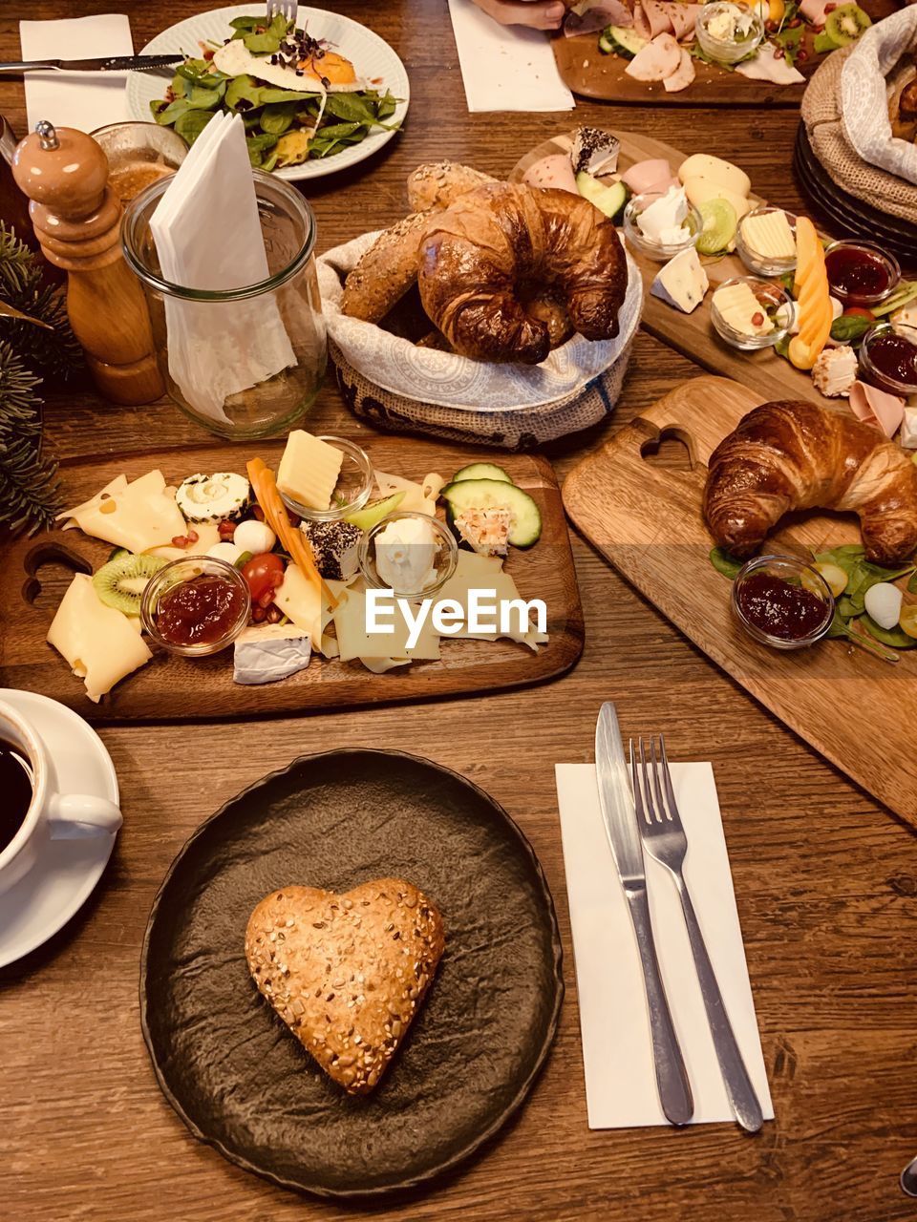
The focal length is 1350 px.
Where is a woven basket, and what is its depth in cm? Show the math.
Pixel: (481, 422)
Endpoints: (348, 405), (609, 412)
Size in pixels = √((609 − 348)² + (412 − 405)²) = 261 px
Physical size ≈ 16.0 cm
Depth = focal length × physical size / size in pixels = 1350 × 16.0 / 261 = 82.8 cm
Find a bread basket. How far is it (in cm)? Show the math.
Pixel: (467, 383)
Endpoints: (330, 353), (616, 397)
Size in pixels = √((616 − 330)² + (397 − 353)²) = 289 px
Physical size ≈ 17.4 cm
Depth = focal length × physical size / size in pixels = 1350 × 17.4 / 289 = 81.3 cm
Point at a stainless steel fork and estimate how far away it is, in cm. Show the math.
Pixel: (671, 855)
Endpoints: (642, 742), (752, 1130)
Size in pixels = √((752 − 642)² + (1130 − 742)²) = 403 px
Physical size ≈ 21.2 cm
Depth = focal length × physical size / size in pixels = 1350 × 21.2 / 403 = 71.0 cm
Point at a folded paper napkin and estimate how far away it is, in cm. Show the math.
Pixel: (623, 962)
Endpoints: (590, 764), (667, 1121)
Size in pixels = √((667 − 590)² + (1121 − 764)²) = 365 px
Physical size ≈ 18.5 cm
Depth = focal length × physical size / size in pixels = 1350 × 18.5 / 365 = 68.4 cm
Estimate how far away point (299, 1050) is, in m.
0.652
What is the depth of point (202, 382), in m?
0.790
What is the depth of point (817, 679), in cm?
76.3
